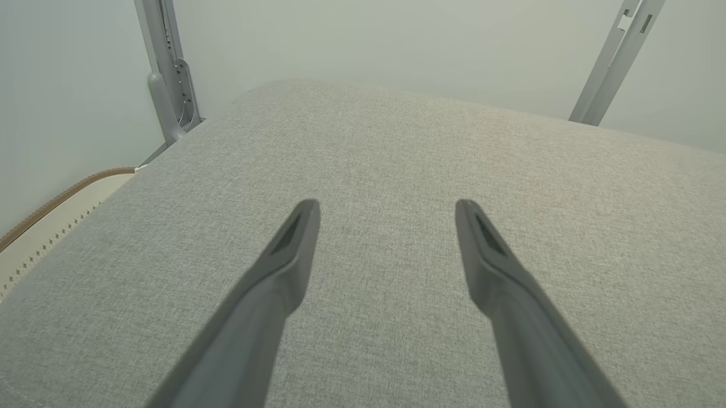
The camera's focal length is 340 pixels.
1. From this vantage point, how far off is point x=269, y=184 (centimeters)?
30.2 centimetres
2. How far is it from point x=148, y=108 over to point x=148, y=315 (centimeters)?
69.8 centimetres
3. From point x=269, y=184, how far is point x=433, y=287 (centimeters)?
16.5 centimetres
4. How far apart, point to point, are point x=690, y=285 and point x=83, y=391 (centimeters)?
40.8 centimetres
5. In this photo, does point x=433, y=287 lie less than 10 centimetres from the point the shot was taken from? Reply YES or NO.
NO
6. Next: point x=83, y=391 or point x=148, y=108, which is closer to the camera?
point x=83, y=391
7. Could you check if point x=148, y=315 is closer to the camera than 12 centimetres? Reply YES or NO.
NO
